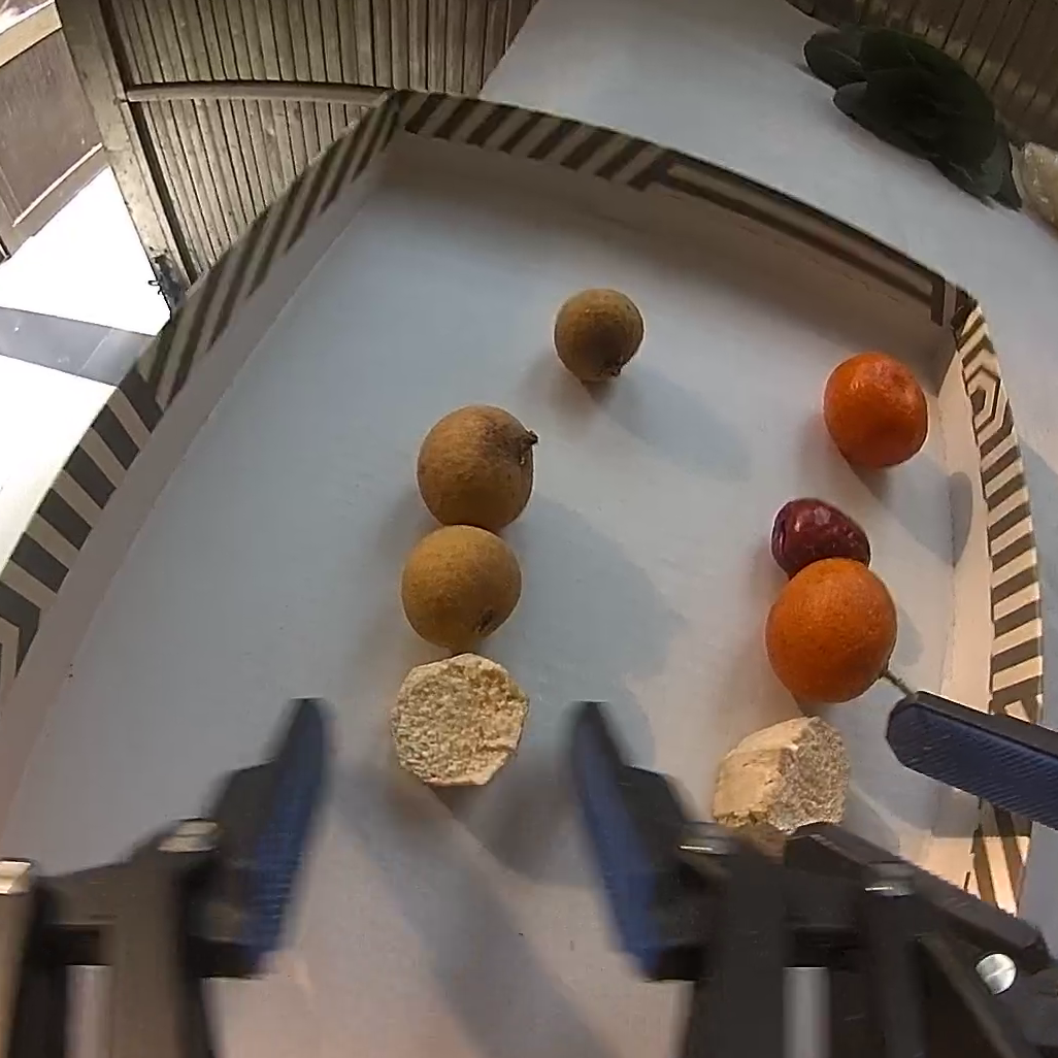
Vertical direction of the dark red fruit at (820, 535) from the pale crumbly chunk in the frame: up
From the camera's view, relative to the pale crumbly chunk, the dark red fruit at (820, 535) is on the right.
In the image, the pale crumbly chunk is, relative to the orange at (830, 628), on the left.
